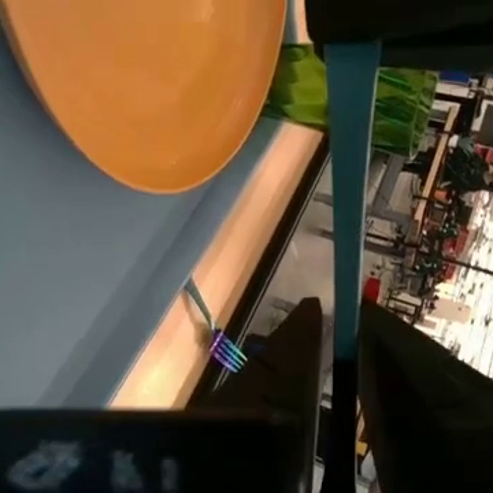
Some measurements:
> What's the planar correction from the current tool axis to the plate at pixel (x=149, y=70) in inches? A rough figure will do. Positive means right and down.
(-4, -2)
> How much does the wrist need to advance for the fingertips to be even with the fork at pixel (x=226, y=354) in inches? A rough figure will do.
13
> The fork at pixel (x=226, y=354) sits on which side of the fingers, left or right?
left
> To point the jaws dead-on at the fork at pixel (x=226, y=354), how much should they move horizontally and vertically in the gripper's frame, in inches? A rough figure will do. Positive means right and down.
(-3, 9)
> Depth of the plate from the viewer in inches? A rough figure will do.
10
